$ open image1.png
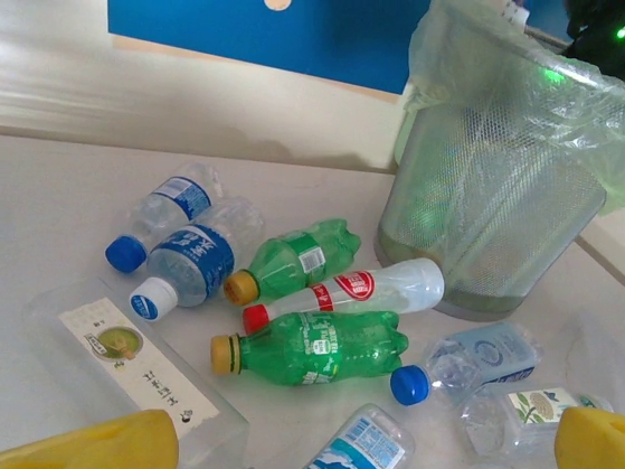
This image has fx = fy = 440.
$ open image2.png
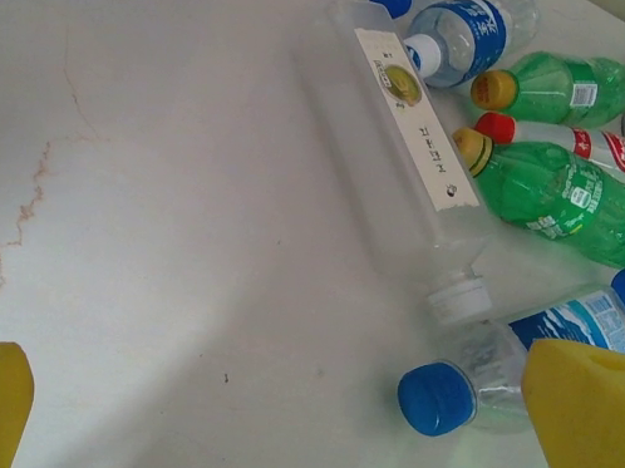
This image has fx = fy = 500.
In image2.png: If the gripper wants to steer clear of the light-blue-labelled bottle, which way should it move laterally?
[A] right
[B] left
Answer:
B
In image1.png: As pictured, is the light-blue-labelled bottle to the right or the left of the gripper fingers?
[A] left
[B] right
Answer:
A
